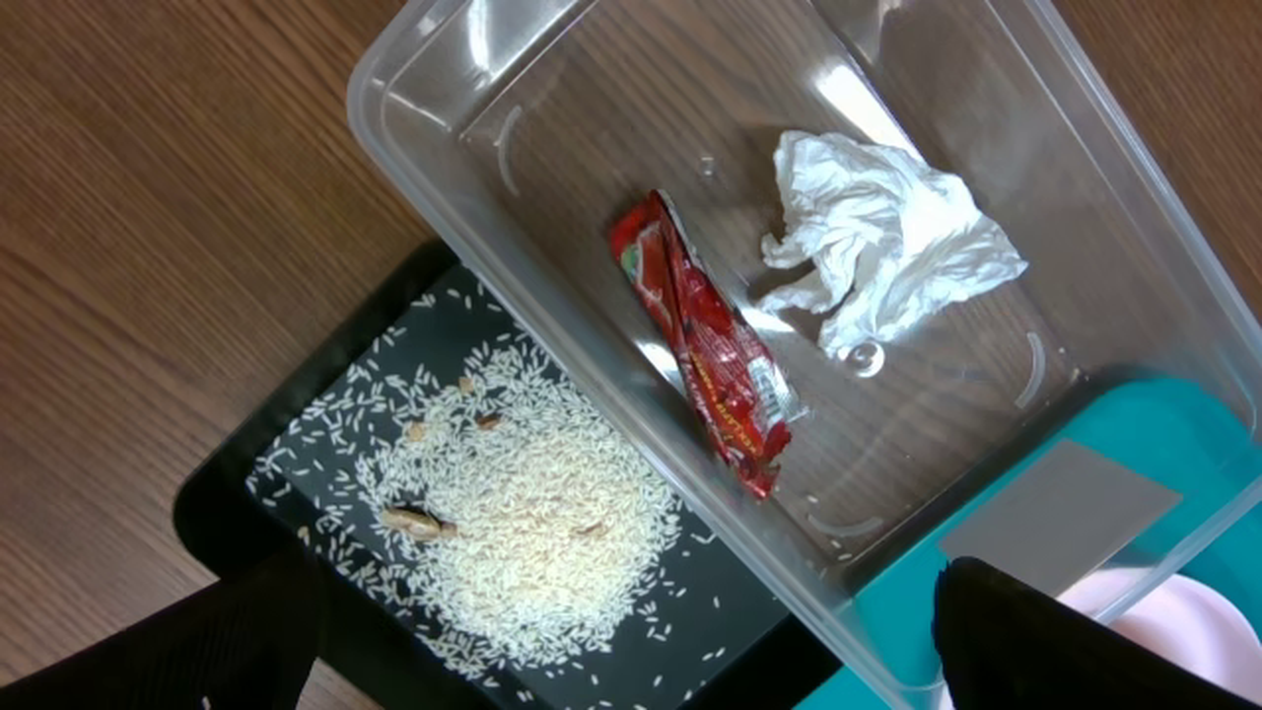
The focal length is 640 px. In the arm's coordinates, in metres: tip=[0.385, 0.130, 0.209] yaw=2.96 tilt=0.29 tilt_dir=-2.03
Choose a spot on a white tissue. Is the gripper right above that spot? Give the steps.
White tissue: at (910, 253)
Spot straight below the gripper: (603, 392)
Gap right in the image ~ 0.125 m
Gap up in the image ~ 0.046 m
Image right, in the arm's axes = (cos(yaw), sin(yaw)) = (cos(2.96), sin(2.96)) = (-0.984, 0.181)
Image up, in the arm's axes = (-sin(yaw), cos(yaw)) = (-0.181, -0.984)
Move = gap right * image right + gap up * image up = 0.125 * (-0.984, 0.181) + 0.046 * (-0.181, -0.984) = (-0.131, -0.023) m
Goal = tip + move = (0.385, 0.130) + (-0.131, -0.023) = (0.254, 0.107) m
Distance to move = sqrt((-0.131)**2 + (-0.023)**2) = 0.133 m
Lined up (within 0.02 m)? 0.133 >= 0.02, so no
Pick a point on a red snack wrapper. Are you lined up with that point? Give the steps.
Red snack wrapper: at (742, 397)
Spot straight below the gripper: (603, 392)
Gap right in the image ~ 0.063 m
Gap up in the image ~ -0.019 m
Image right, in the arm's axes = (cos(yaw), sin(yaw)) = (cos(2.96), sin(2.96)) = (-0.984, 0.181)
Image up, in the arm's axes = (-sin(yaw), cos(yaw)) = (-0.181, -0.984)
Move = gap right * image right + gap up * image up = 0.063 * (-0.984, 0.181) + (-0.019) * (-0.181, -0.984) = (-0.059, 0.030) m
Goal = tip + move = (0.385, 0.130) + (-0.059, 0.030) = (0.326, 0.160) m
Distance to move = sqrt((-0.059)**2 + 0.030**2) = 0.066 m
Lined up (within 0.02 m)? 0.066 >= 0.02, so no
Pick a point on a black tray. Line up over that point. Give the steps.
Black tray: at (229, 531)
Spot straight below the gripper: (603, 392)
Gap right in the image ~ -0.170 m
Gap up in the image ~ -0.085 m
Image right, in the arm's axes = (cos(yaw), sin(yaw)) = (cos(2.96), sin(2.96)) = (-0.984, 0.181)
Image up, in the arm's axes = (-sin(yaw), cos(yaw)) = (-0.181, -0.984)
Move = gap right * image right + gap up * image up = -0.170 * (-0.984, 0.181) + (-0.085) * (-0.181, -0.984) = (0.183, 0.053) m
Goal = tip + move = (0.385, 0.130) + (0.183, 0.053) = (0.568, 0.183) m
Distance to move = sqrt(0.183**2 + 0.053**2) = 0.191 m
Lined up to begin with (within 0.02 m)? 0.191 >= 0.02, so no
